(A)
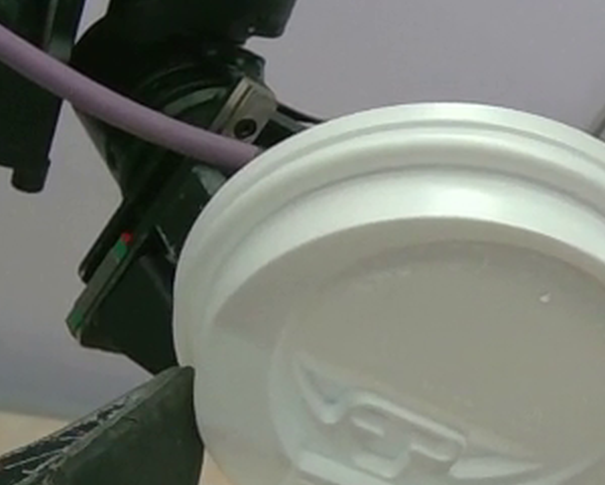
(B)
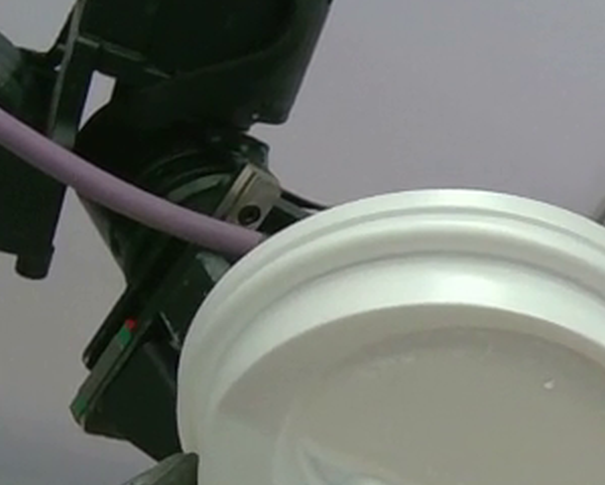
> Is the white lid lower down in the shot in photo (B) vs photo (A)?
Yes.
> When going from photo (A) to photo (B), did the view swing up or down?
Up.
